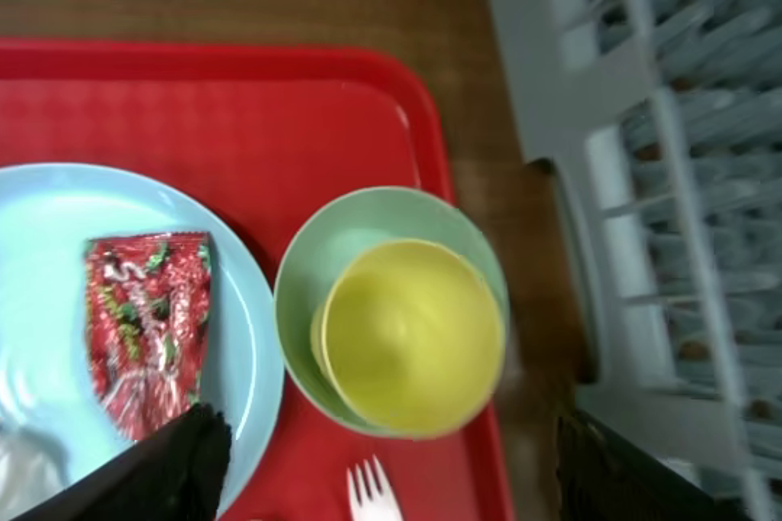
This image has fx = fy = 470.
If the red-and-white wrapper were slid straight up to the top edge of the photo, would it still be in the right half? no
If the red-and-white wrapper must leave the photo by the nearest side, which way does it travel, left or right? left
